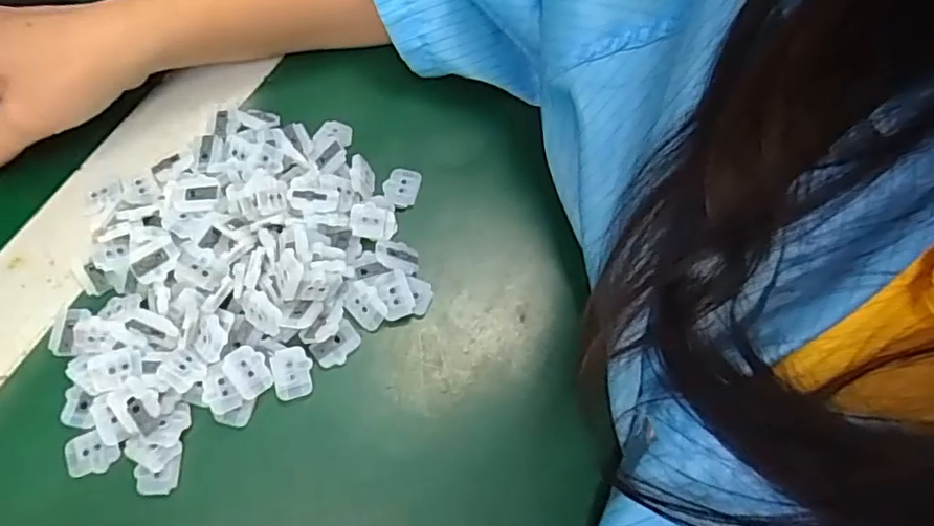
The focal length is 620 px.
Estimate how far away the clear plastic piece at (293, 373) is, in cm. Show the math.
Edge pixels: (290, 346), (290, 401)
Actual size ≈ 2.4 cm
Size in the image = 401 - 346 = 55 px
Depth = focal length * actual size / size in the image = 620 * 2.4 / 55 = 27.1 cm
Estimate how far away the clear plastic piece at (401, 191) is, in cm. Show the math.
Edge pixels: (401, 168), (401, 209)
Actual size ≈ 2.1 cm
Size in the image = 209 - 168 = 41 px
Depth = focal length * actual size / size in the image = 620 * 2.1 / 41 = 31.8 cm
